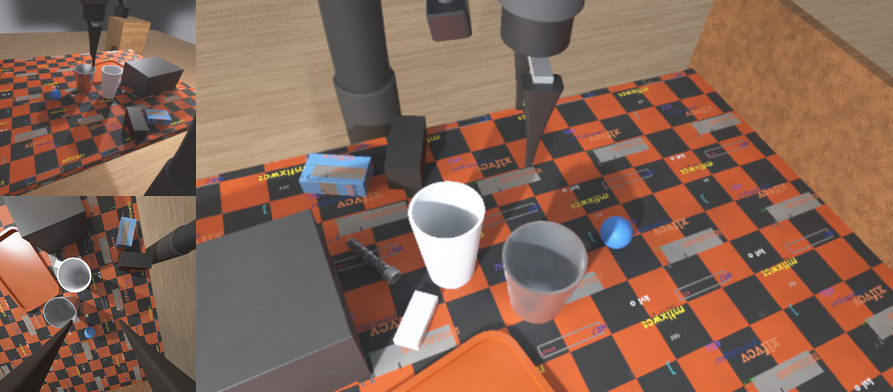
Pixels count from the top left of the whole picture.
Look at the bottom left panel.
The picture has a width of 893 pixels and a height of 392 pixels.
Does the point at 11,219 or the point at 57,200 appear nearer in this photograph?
the point at 57,200

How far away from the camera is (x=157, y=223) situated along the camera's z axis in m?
1.028

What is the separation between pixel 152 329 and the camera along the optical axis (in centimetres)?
31.4

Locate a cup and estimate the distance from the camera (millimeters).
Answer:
(74,274), 248 millimeters

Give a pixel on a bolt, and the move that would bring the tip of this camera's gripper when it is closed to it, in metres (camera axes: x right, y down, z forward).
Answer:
[86,250], offset (-0.035, -0.186, 0.121)

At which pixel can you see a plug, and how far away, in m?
[87, 318], 0.290 m

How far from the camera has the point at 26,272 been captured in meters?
0.266

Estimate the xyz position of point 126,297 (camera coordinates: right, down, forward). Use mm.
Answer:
(107, 13, 291)

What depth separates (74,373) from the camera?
0.338 m

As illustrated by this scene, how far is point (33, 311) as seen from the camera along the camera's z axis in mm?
291

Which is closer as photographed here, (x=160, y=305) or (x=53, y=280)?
(x=53, y=280)

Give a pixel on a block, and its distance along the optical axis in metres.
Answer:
(135,261), 0.231 metres

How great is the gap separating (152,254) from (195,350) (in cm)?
222.6

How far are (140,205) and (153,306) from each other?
1.419m

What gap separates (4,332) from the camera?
0.989ft

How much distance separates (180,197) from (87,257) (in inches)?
68.03

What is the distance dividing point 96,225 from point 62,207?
0.405 ft

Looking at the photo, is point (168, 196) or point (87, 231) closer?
point (87, 231)

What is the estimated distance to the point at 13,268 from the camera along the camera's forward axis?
0.263 meters

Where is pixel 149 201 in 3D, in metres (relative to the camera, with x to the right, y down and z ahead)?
(0.670, -1.189, 0.988)

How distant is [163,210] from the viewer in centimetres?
100.6

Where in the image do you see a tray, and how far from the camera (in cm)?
(24, 272), 26.6 cm

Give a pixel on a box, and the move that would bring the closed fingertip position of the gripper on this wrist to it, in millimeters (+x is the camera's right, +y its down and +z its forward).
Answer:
(125, 233), offset (88, -232, 107)
